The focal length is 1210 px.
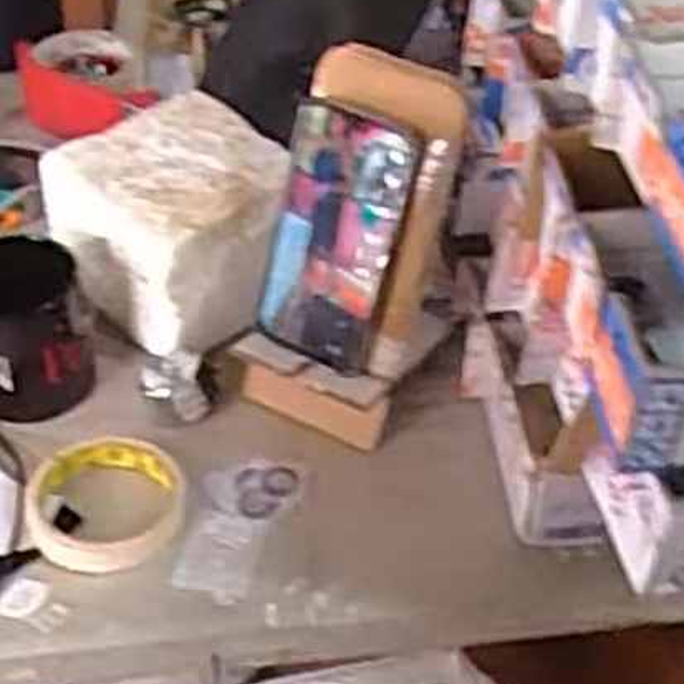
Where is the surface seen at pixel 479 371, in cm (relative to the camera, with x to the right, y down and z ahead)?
(9.6, 2.1, 84.0)

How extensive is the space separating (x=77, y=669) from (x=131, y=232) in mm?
275

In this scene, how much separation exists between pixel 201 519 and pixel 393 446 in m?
0.143

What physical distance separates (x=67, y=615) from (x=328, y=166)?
306mm

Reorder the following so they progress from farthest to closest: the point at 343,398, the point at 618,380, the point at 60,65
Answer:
the point at 60,65
the point at 343,398
the point at 618,380

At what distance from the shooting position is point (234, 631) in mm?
731

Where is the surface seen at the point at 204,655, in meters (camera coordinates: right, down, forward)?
(-0.079, 0.183, 0.734)

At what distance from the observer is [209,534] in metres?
0.770

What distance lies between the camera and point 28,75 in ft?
3.543

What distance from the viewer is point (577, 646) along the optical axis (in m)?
1.624

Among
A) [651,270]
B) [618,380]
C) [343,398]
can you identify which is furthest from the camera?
[343,398]

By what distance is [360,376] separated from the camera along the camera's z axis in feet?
2.639

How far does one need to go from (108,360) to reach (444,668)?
0.460 m

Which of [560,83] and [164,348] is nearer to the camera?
[560,83]

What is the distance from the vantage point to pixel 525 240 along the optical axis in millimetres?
748

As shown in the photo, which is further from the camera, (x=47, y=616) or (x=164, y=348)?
(x=164, y=348)

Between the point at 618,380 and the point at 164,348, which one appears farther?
the point at 164,348

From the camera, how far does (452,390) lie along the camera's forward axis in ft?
2.883

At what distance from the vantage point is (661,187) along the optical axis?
1.886ft

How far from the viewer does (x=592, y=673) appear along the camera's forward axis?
5.343 ft

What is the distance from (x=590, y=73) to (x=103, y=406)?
0.410m

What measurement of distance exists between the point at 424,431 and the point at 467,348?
68 mm

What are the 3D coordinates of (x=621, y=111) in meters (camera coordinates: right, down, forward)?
(0.144, -0.119, 0.606)
